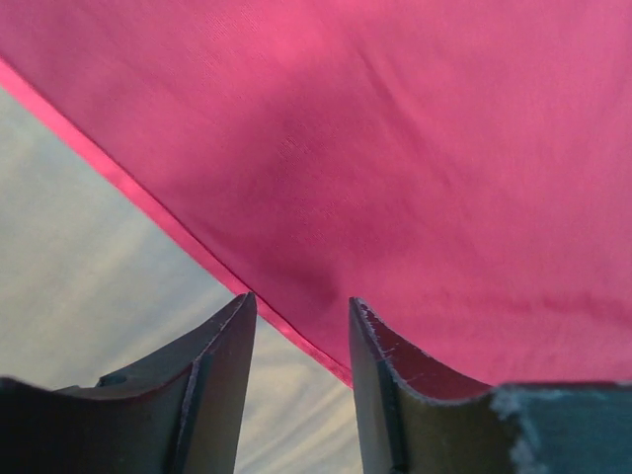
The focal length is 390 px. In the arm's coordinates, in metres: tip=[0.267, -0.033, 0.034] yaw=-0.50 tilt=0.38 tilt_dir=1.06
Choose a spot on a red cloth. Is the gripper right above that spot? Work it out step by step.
Red cloth: at (422, 158)
Where the gripper would land: (302, 270)
Error right in the picture ≈ 0.046 m
Error up in the picture ≈ 0.050 m
Picture right, in the arm's axes = (cos(yaw), sin(yaw)) = (cos(-0.50), sin(-0.50)) = (0.878, -0.479)
Picture up, in the arm's axes = (-sin(yaw), cos(yaw)) = (0.479, 0.878)
Move = error right × picture right + error up × picture up = 0.046 × (0.878, -0.479) + 0.050 × (0.479, 0.878) = (0.064, 0.022) m
New position = tip + move = (0.267, -0.033) + (0.064, 0.022) = (0.331, -0.011) m
Length of the move = √(0.064² + 0.022²) = 0.068 m
Lined up (within 0.02 m)? 0.068 ≥ 0.02, so no
